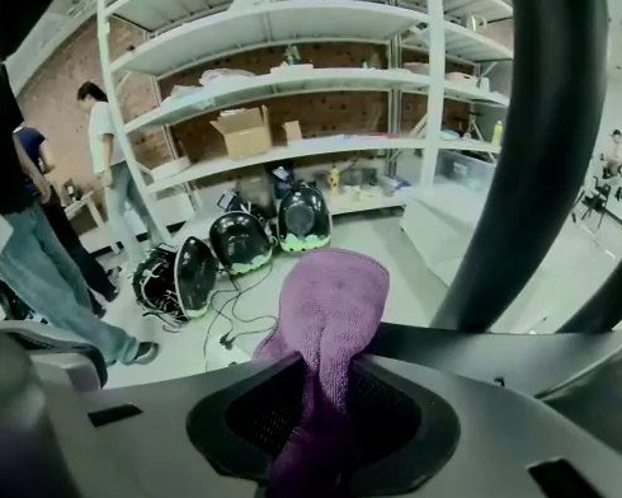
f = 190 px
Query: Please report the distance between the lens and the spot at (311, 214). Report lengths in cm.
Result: That's 105.1 cm.
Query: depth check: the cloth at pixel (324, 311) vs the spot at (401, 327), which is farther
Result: I think the spot at (401, 327).
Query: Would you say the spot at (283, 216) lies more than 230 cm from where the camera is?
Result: no
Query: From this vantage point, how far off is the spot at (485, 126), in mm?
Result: About 1289 mm from the camera.
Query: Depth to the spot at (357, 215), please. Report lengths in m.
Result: Estimated at 1.588 m.
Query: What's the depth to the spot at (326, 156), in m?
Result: It's roughly 1.710 m from the lens.
